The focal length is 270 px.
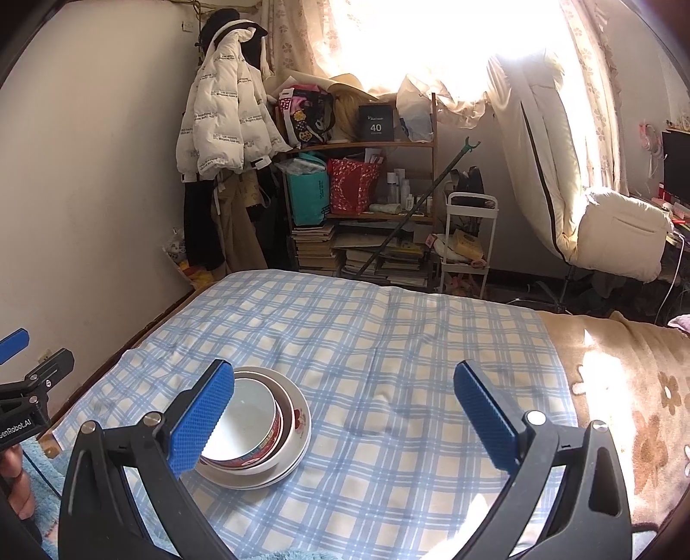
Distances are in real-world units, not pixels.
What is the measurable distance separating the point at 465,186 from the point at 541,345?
63.7cm

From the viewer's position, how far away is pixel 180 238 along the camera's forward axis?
1.15 metres

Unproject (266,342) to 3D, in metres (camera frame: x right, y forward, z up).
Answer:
(-0.142, 0.467, -0.104)

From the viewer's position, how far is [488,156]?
1.00m

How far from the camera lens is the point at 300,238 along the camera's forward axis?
4.106ft

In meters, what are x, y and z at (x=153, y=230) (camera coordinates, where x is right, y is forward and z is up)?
(-0.964, 1.074, 0.279)

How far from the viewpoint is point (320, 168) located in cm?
106.0

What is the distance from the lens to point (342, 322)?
505mm

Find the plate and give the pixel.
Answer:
(300,427)

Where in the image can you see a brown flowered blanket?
(638, 388)

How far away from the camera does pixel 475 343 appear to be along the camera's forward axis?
0.43 metres

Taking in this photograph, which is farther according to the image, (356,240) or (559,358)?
(356,240)

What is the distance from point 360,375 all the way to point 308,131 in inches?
41.38

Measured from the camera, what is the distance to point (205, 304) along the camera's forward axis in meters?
0.62

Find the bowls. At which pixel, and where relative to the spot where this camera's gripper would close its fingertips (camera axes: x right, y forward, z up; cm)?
(246, 424), offset (-10.1, 10.4, -10.7)

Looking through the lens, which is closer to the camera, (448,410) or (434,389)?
(448,410)

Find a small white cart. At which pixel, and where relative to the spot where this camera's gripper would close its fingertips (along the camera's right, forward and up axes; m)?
(468, 241), offset (0.487, 0.824, 0.208)

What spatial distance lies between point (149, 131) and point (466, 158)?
1.56m

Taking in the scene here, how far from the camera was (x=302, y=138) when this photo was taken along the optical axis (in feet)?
3.42

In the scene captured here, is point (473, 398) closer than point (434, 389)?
Yes

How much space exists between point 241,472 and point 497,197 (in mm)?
1402
